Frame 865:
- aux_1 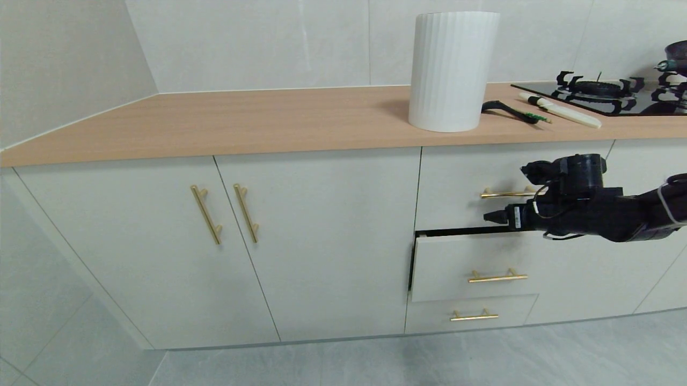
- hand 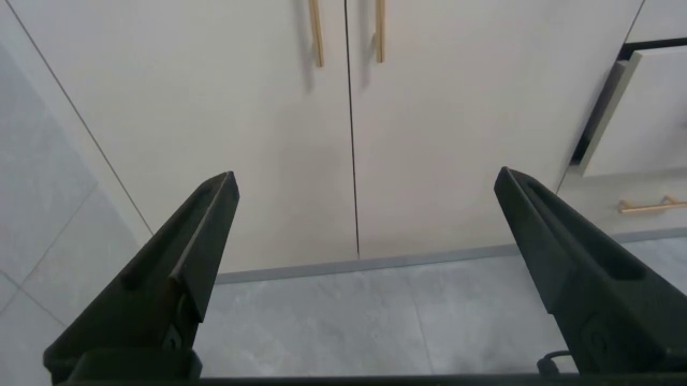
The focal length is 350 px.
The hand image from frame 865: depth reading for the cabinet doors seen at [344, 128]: 54.4 cm
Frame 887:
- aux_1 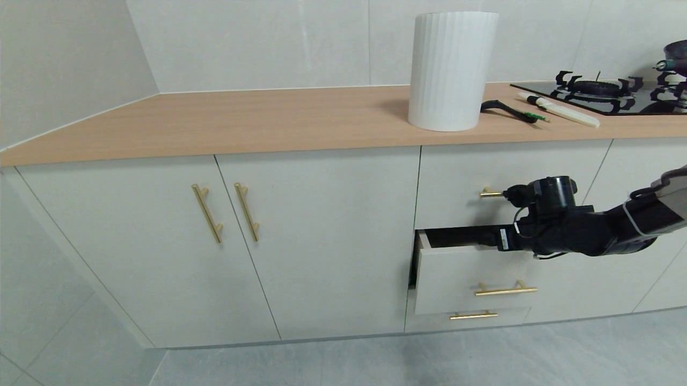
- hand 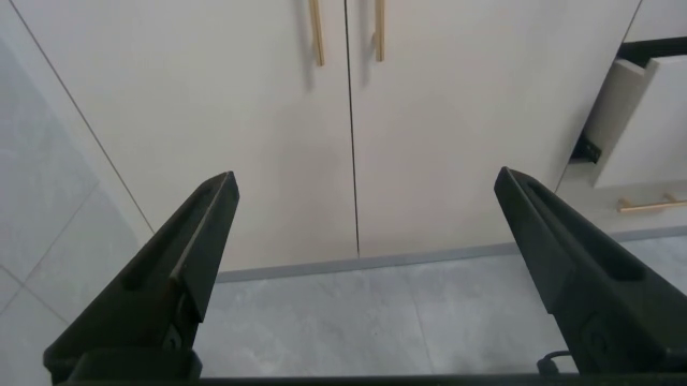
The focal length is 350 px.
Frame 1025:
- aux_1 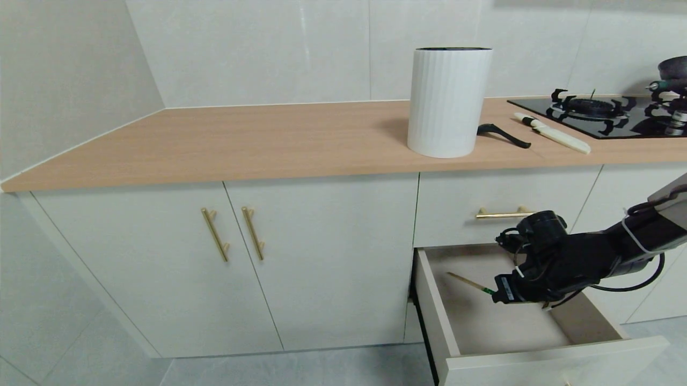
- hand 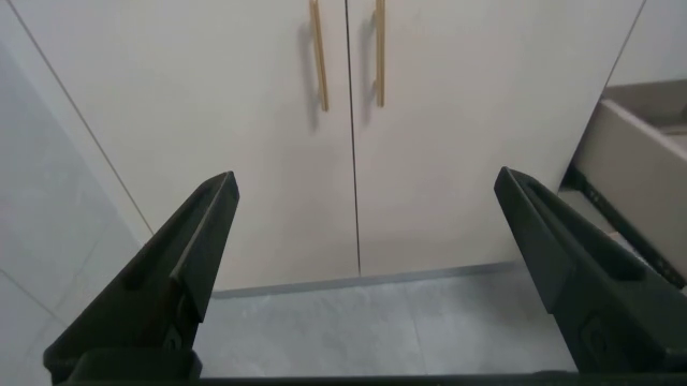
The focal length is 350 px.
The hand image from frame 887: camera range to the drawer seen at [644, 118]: 51.9 cm
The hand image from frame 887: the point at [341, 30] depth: 45.0 cm
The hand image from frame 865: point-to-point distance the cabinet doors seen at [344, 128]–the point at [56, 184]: 41.7 cm
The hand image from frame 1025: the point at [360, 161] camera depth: 59.0 cm
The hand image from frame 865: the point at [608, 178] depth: 67.5 cm
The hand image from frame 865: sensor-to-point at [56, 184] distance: 47.9 cm
